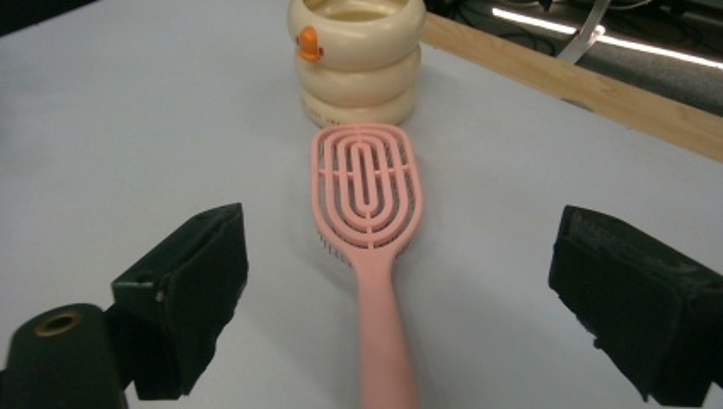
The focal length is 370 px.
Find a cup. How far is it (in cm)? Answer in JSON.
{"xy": [357, 55], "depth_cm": 25.2}
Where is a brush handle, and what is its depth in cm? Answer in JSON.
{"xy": [381, 324], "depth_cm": 19.8}
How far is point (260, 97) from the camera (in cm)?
35.3
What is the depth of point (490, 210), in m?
0.273
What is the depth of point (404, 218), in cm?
23.5
